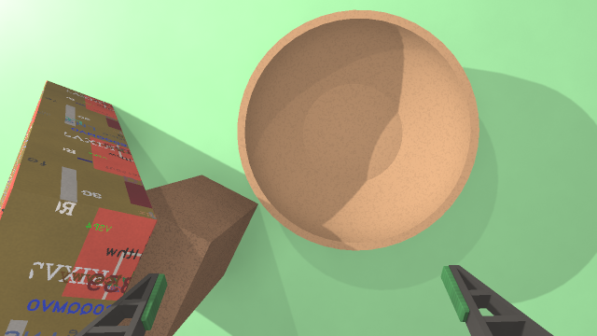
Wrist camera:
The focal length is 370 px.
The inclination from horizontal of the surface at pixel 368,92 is 0 degrees.
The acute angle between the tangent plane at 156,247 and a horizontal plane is 0 degrees.
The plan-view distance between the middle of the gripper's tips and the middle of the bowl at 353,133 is 2.3 in.
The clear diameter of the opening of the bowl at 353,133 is 5.4 in.
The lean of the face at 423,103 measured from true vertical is 53 degrees.
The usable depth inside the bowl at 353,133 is 1.6 in.
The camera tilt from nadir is 8 degrees.
